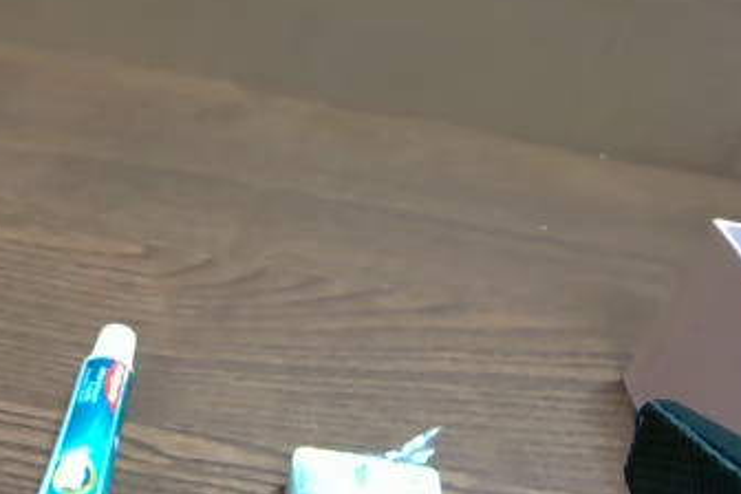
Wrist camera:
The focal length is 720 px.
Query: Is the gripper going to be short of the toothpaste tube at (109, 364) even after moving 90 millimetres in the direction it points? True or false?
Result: true
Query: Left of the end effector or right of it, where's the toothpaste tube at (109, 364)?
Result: left
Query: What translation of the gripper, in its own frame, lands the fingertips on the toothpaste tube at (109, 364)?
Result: left: 72 millimetres, then down: 128 millimetres, then forward: 158 millimetres
